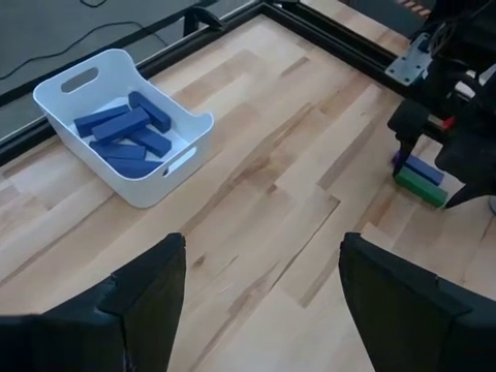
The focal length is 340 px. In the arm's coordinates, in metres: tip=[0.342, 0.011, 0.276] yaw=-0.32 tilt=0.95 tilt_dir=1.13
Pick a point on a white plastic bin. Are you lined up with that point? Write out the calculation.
White plastic bin: at (187, 157)
Where the gripper would land if it went straight down: (199, 359)
Gap right in the image ~ -0.030 m
Gap up in the image ~ 0.219 m
Image right, in the arm's axes = (cos(yaw), sin(yaw)) = (cos(-0.32), sin(-0.32)) = (0.949, -0.315)
Image up, in the arm's axes = (-sin(yaw), cos(yaw)) = (0.315, 0.949)
Move = gap right * image right + gap up * image up = -0.030 * (0.949, -0.315) + 0.219 * (0.315, 0.949) = (0.041, 0.217) m
Target = tip + move = (0.342, 0.011) + (0.041, 0.217) = (0.383, 0.228) m
Distance to move = sqrt(0.041**2 + 0.217**2) = 0.221 m
Lined up (within 0.02 m)? 0.221 >= 0.02, so no
